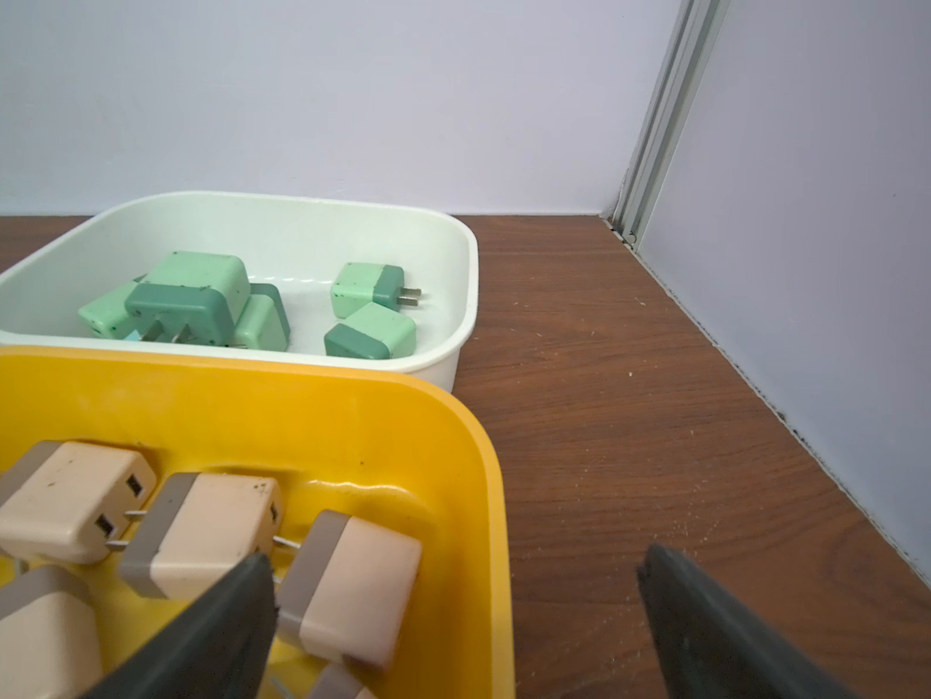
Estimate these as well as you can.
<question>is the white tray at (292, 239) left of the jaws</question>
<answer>Yes.</answer>
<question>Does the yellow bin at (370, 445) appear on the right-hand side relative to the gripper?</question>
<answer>No.</answer>
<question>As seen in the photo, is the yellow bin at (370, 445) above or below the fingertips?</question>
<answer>Above.</answer>
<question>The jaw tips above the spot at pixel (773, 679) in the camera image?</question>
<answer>Yes.</answer>
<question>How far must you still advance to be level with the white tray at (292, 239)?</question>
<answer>243 millimetres.</answer>
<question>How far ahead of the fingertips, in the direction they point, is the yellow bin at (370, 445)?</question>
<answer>83 millimetres.</answer>
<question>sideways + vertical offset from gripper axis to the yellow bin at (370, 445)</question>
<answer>37 millimetres left; 31 millimetres down.</answer>
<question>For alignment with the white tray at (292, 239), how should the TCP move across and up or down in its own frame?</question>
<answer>121 millimetres left; 26 millimetres up.</answer>
